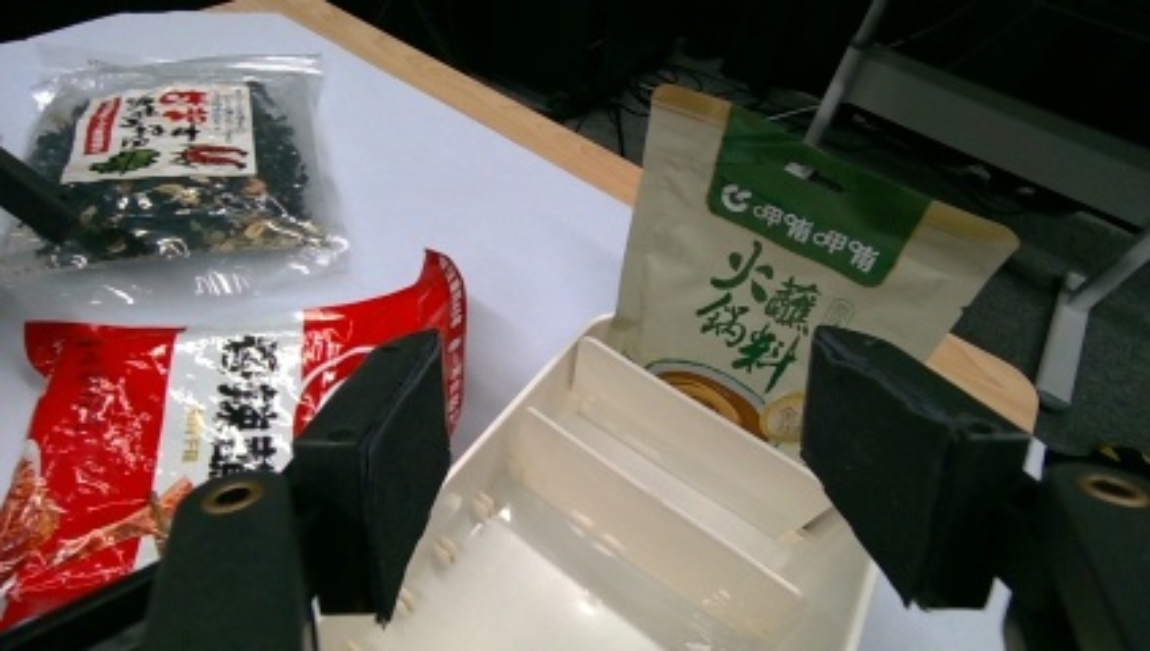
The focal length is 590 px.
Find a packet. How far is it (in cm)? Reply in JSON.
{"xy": [779, 242], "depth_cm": 22.9}
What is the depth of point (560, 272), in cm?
38.6
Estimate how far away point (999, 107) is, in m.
1.359
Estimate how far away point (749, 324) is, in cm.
25.3
